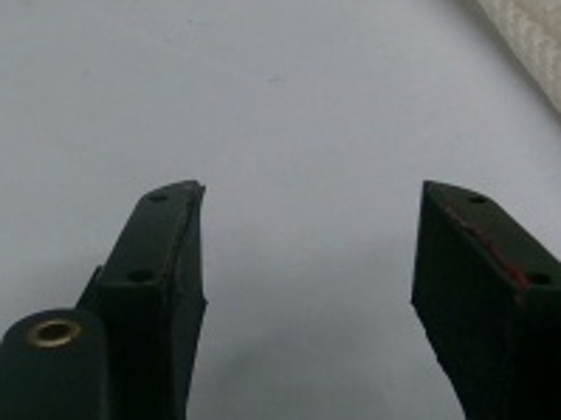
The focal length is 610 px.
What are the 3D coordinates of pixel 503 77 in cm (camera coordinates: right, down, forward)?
(6.5, -3.9, 18.1)

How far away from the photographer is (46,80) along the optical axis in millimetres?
166

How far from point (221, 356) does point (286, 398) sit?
0.015 meters

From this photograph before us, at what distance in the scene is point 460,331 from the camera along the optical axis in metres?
0.088

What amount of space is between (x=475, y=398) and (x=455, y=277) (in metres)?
0.017

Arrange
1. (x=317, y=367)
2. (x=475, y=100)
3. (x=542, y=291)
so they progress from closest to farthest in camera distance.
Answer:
1. (x=542, y=291)
2. (x=317, y=367)
3. (x=475, y=100)

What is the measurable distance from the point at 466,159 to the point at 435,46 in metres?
0.045

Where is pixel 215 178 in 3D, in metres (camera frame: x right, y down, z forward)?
(-0.016, -0.008, 0.151)

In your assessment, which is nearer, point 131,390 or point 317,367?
point 131,390

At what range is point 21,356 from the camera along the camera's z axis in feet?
0.212

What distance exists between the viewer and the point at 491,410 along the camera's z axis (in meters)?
0.080

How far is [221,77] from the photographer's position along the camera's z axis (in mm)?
172

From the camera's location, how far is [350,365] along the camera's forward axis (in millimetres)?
125

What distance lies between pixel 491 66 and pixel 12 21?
144 mm

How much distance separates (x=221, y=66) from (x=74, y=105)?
0.043 metres

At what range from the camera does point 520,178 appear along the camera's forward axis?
158 millimetres

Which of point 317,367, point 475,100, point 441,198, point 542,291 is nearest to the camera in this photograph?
point 542,291

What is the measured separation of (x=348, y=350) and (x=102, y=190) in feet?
0.225

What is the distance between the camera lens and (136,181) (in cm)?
14.8

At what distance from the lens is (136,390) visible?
76 mm

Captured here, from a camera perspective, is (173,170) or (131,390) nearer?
(131,390)

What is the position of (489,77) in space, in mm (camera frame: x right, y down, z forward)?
(60, -39, 180)
